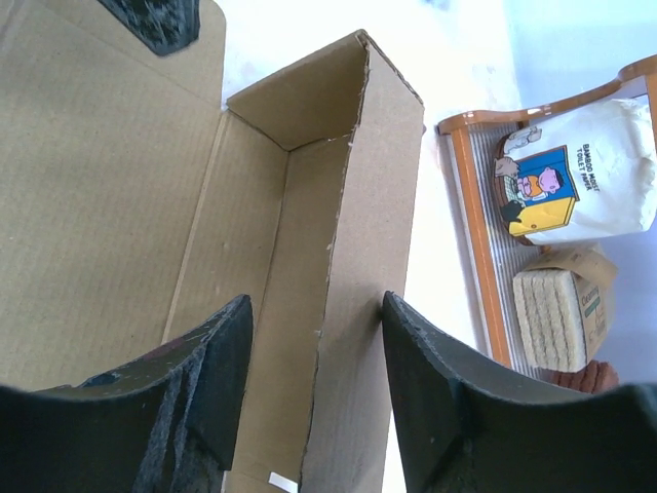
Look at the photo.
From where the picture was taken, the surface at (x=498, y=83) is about 19.1 in away.
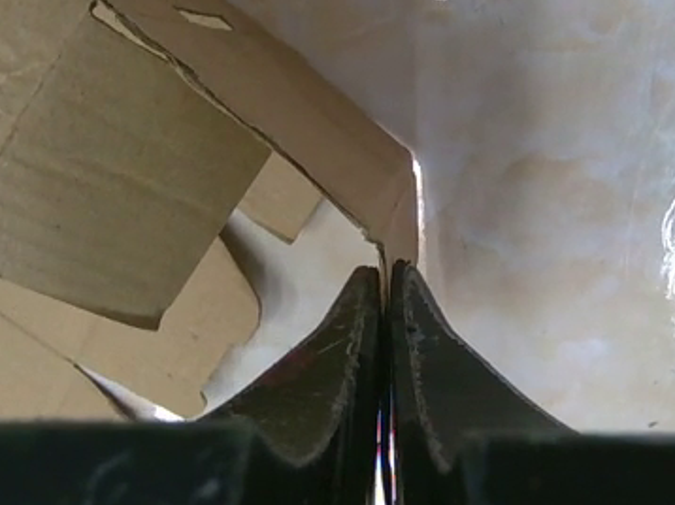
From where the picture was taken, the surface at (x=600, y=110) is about 7.1 in away.
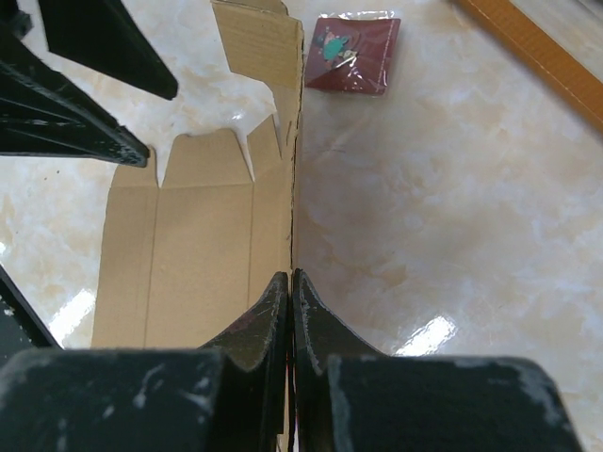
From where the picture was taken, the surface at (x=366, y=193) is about 11.6 in away.
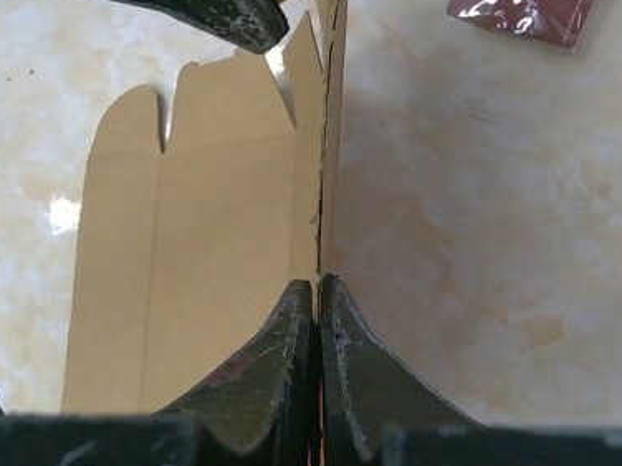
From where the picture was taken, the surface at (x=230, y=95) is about 14.0 in away.
